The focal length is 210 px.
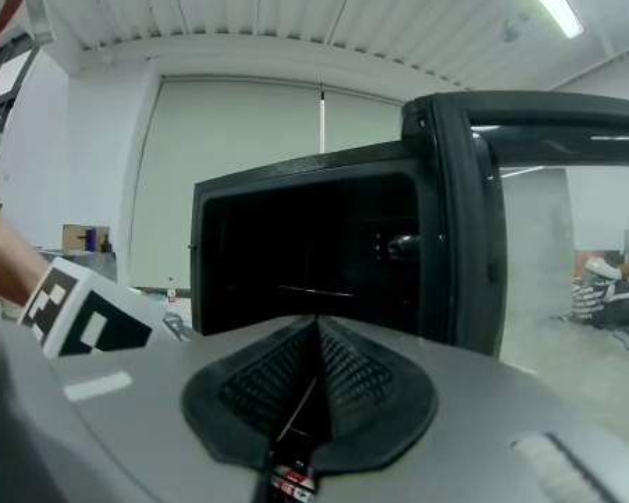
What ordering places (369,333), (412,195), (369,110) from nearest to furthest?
(369,333) → (412,195) → (369,110)

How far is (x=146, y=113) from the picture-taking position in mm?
1405

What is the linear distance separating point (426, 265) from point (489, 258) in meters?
0.068

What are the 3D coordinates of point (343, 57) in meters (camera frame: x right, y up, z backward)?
(0.291, 1.942, -1.568)

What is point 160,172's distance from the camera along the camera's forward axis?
1.545 metres

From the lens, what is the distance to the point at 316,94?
71.62 inches

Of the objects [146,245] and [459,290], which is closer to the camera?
[459,290]

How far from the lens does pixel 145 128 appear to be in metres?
1.449

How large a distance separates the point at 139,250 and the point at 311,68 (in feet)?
7.760

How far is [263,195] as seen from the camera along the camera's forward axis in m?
0.258

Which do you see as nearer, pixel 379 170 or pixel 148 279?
pixel 379 170

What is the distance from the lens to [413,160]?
0.163m

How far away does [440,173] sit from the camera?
0.108m

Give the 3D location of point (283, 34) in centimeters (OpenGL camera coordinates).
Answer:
(-31.8, 205.6, -135.4)

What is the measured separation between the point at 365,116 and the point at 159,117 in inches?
84.45

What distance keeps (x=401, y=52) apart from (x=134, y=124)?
2.778 meters

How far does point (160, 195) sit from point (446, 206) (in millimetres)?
2090

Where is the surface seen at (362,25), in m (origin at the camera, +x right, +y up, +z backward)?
(0.449, 2.046, -1.232)

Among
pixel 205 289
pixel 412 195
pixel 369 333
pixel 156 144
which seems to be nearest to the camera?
pixel 369 333

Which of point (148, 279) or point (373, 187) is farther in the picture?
point (148, 279)

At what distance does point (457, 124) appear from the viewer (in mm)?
93

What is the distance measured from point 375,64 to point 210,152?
1.950 meters

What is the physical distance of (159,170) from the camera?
1.540 meters
